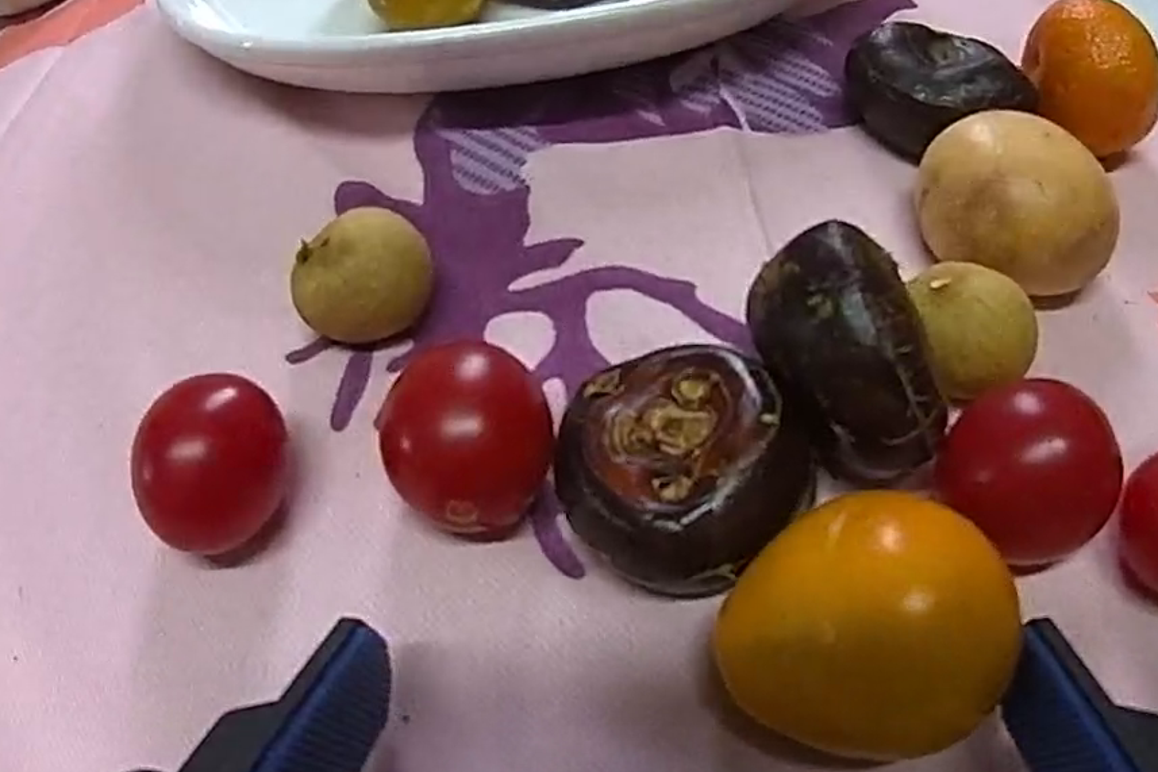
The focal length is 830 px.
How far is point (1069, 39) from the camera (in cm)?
18.5
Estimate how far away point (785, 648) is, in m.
0.102
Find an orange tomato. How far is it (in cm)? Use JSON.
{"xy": [868, 633], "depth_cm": 9.7}
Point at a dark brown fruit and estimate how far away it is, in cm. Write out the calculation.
Pixel: (680, 449)
Opposite edges: (593, 550), (765, 372)
Span in the image = √((765 − 593)² + (550 − 372)²) = 248 px
True span ≈ 3.8 cm
Distance from the camera = focal length × true span ÷ span in the image = 830 × 3.8 ÷ 248 = 12.7 cm
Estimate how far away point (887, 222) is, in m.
0.182
